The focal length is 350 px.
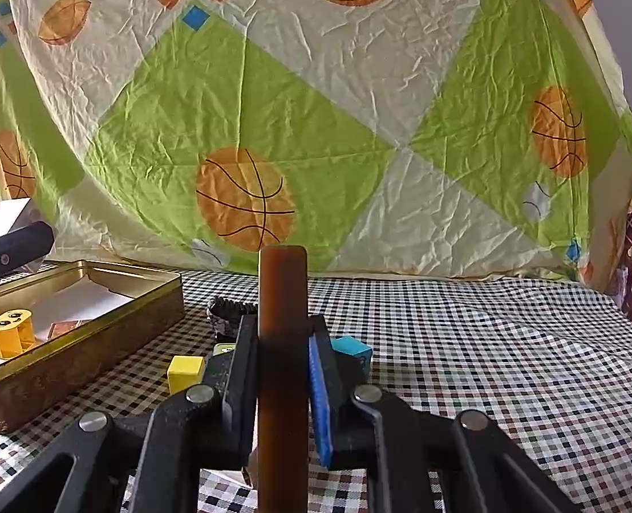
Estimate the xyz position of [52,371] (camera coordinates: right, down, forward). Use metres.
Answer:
(-0.199, 0.094, 0.204)

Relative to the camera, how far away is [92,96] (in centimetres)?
47.3

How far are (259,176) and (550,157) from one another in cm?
49.1

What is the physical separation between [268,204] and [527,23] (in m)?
0.570

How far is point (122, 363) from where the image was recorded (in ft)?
0.928

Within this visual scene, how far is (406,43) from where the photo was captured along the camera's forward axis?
1.504ft

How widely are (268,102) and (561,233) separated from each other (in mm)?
538

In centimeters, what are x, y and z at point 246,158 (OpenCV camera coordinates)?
(-10.3, -14.6, 50.2)

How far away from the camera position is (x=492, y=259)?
52.6 centimetres

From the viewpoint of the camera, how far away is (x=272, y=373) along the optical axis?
10.3 centimetres

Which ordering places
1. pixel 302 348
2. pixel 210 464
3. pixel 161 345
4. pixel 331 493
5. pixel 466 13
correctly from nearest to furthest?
pixel 210 464 → pixel 302 348 → pixel 331 493 → pixel 161 345 → pixel 466 13

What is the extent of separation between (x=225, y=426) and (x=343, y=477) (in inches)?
5.90

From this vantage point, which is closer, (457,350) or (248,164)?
(457,350)

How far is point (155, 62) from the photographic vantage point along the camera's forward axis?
1.520ft

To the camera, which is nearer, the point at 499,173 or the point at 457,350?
the point at 457,350

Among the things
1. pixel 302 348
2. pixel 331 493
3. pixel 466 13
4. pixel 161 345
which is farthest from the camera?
pixel 466 13

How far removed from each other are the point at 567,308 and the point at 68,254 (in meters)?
0.863

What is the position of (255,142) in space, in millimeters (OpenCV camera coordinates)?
(-89, -169, 496)

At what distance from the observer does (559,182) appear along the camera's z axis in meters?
0.486

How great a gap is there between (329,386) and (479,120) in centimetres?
53.1

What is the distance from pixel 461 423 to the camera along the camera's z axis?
0.070m

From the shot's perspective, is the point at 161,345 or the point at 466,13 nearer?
the point at 161,345

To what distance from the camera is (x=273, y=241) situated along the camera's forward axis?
529 millimetres
